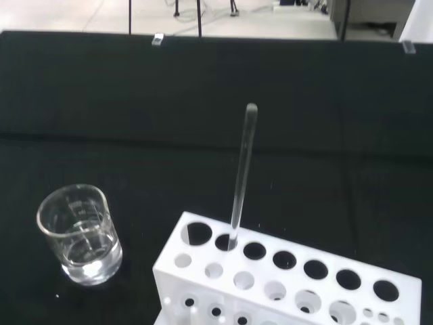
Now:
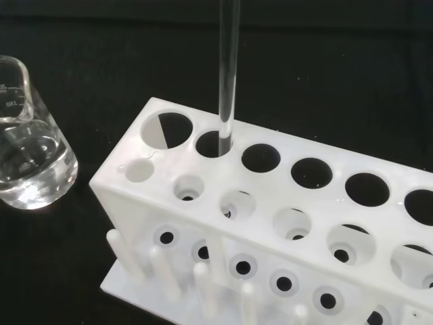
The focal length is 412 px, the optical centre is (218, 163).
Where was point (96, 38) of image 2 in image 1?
[123, 154]
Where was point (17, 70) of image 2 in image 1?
[94, 194]
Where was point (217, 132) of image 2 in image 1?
[228, 235]
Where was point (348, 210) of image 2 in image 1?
[306, 282]
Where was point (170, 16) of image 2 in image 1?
[176, 137]
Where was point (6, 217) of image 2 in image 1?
[73, 292]
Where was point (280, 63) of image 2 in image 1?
[257, 174]
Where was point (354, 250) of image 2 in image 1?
[312, 306]
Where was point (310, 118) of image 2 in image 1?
[280, 214]
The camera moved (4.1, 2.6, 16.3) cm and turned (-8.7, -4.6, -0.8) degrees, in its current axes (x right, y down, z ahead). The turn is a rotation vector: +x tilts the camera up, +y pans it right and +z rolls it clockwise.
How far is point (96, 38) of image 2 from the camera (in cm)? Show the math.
Match in image 1: (123, 154)
Lens distortion: small
Corrected for the turn = (123, 154) rotated by (8.7, 4.6, 0.8) degrees = (157, 90)
Shift in x = 157 - 96 = 61 px
Pixels from centre = 157 - 218 = -61 px
Depth = (focal length * move right - pixels from centre * move ahead) / shift = (412 * 4.1 - (-61) * 16.3) / 61 = (1689.2 - (-994.3)) / 61 = 2683.5 / 61 = 44.0 cm
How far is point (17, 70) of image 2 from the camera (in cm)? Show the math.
Match in image 1: (94, 194)
Lens distortion: small
Corrected for the turn = (94, 194) rotated by (8.7, 4.6, 0.8) degrees = (129, 130)
Shift in x = 129 - 17 = 112 px
Pixels from centre = 129 - 218 = -89 px
Depth = (focal length * move right - pixels from centre * move ahead) / shift = (412 * 4.1 - (-89) * 16.3) / 112 = (1689.2 - (-1450.7)) / 112 = 3139.9 / 112 = 28.0 cm
